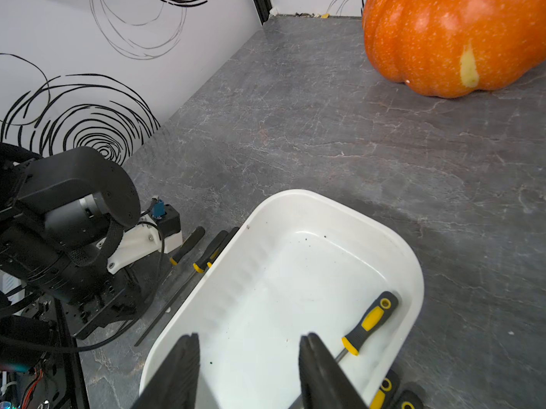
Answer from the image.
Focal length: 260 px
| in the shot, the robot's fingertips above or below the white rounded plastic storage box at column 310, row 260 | below |
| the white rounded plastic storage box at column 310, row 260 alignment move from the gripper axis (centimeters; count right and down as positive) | [6.8, 10.0] |
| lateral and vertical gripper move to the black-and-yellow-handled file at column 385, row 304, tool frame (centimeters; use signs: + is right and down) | [12.3, 9.7] |
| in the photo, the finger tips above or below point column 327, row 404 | above |
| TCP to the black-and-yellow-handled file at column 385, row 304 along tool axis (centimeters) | 10.8 |
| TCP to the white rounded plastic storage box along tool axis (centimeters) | 17.0 |
